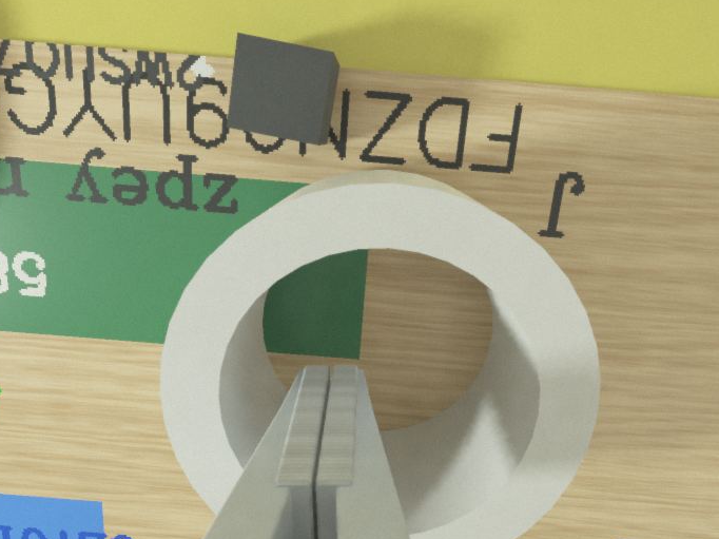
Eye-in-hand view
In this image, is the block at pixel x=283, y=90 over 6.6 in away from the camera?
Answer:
no
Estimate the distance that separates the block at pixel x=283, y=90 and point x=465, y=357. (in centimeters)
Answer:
10.1 cm
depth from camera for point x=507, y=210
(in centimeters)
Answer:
15.3 cm
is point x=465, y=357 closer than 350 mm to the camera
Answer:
yes
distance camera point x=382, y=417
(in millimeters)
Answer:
172 mm
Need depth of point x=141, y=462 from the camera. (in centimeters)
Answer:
18.0 cm
